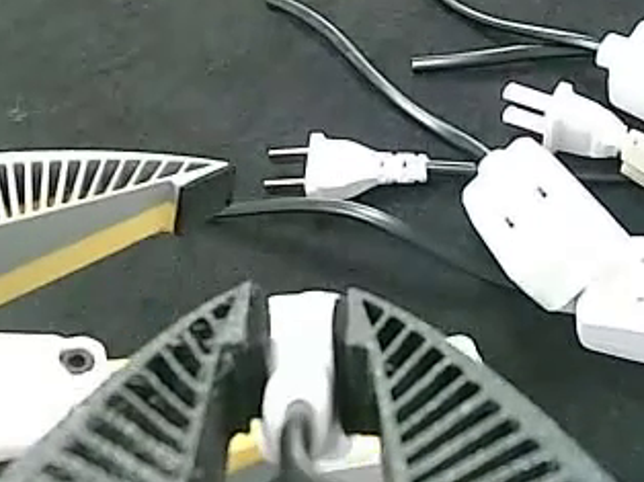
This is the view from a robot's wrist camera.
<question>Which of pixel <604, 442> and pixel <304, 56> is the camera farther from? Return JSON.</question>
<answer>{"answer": "pixel <304, 56>"}</answer>
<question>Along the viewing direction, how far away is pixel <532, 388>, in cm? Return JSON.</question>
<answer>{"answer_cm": 24.3}</answer>
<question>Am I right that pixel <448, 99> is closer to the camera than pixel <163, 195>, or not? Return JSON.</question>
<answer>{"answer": false}</answer>
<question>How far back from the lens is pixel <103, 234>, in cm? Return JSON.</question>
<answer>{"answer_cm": 22.2}</answer>
